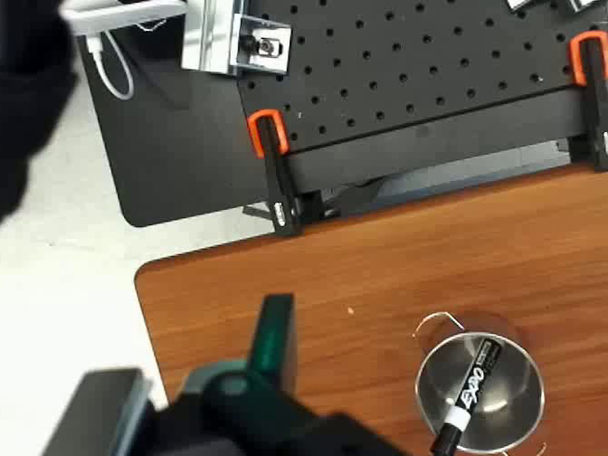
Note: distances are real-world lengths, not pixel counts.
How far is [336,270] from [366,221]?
51 millimetres

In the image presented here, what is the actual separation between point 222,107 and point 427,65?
0.606ft

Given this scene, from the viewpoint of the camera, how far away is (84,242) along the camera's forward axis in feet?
5.146

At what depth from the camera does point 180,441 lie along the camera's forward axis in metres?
0.111

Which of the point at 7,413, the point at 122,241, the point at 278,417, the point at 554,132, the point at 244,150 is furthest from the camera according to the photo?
the point at 7,413

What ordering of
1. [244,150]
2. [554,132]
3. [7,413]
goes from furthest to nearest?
[7,413] → [244,150] → [554,132]

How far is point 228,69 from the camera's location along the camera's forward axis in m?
0.561

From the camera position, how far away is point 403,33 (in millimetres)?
551

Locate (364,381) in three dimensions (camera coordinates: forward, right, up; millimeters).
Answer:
(582, 54, -136)

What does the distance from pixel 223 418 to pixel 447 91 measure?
48.2 centimetres

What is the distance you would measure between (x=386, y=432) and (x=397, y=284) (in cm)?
13.5

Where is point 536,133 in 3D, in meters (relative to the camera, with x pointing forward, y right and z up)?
(0.539, 0.193, 0.079)

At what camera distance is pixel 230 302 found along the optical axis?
600 millimetres

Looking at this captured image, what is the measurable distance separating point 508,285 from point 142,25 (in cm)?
38.9

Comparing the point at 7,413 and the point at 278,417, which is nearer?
the point at 278,417

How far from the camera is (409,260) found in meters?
0.558

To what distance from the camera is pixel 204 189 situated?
2.031 ft

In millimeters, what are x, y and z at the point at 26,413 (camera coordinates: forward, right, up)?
(1676, -669, -453)

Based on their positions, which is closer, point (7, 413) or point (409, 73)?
point (409, 73)

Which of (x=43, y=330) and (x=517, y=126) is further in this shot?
(x=43, y=330)

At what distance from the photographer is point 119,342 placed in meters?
1.585

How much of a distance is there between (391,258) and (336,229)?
53 millimetres

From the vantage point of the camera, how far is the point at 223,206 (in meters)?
0.618
